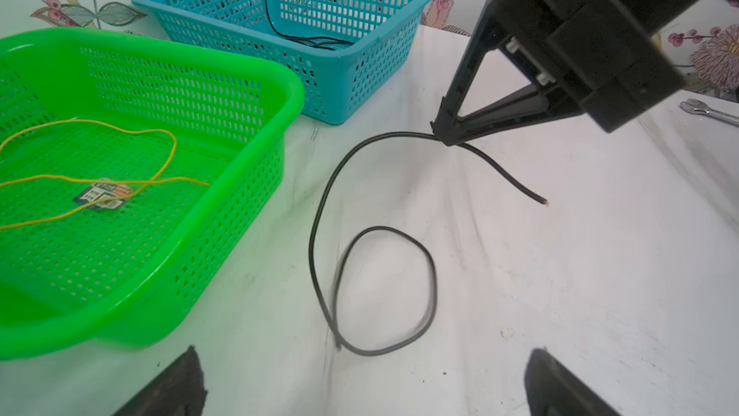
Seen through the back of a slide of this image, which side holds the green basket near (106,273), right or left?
right
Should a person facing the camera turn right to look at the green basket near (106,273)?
yes
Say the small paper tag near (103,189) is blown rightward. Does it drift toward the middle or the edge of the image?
the middle
